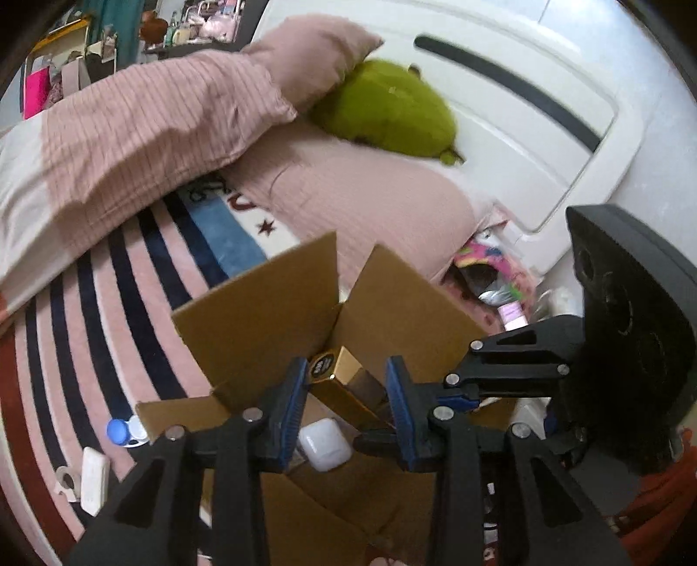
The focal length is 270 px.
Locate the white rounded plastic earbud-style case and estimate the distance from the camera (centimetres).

(325, 444), 22.7 centimetres

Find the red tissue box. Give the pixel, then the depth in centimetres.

I can't tell, because I don't see any red tissue box.

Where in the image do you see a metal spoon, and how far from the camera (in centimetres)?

I can't tell, because I don't see any metal spoon.

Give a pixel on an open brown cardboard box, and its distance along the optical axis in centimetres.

(270, 314), 18.0 centimetres

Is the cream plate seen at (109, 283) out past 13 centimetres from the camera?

The camera can't see the cream plate from here.

